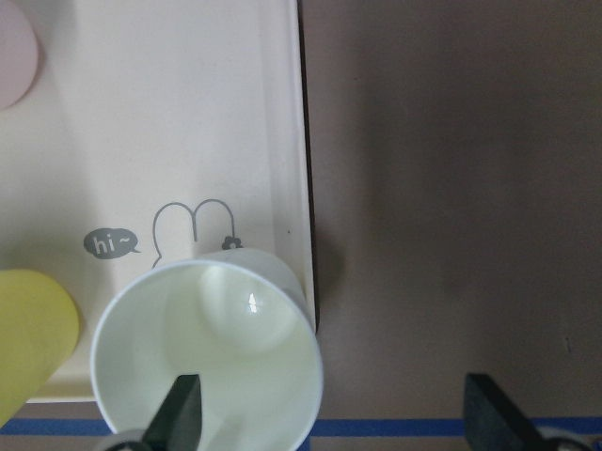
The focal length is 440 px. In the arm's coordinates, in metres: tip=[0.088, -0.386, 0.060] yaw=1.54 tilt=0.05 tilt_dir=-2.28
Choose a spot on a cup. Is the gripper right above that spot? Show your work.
Cup: at (222, 315)
Where the gripper would land: (333, 326)
Error right in the picture ≈ -0.057 m
Error up in the picture ≈ 0.007 m
Picture right, in the arm's axes = (cos(yaw), sin(yaw)) = (cos(1.54), sin(1.54)) = (0.031, 1.000)
Picture up, in the arm's axes = (-sin(yaw), cos(yaw)) = (-1.000, 0.031)
Move = error right × picture right + error up × picture up = -0.057 × (0.031, 1.000) + 0.007 × (-1.000, 0.031) = (-0.009, -0.057) m
Goal = tip + move = (0.088, -0.386) + (-0.009, -0.057) = (0.079, -0.443) m
Length of the move = √((-0.009)² + (-0.057)²) = 0.058 m
Lined up (within 0.02 m)? 0.058 ≥ 0.02, so no
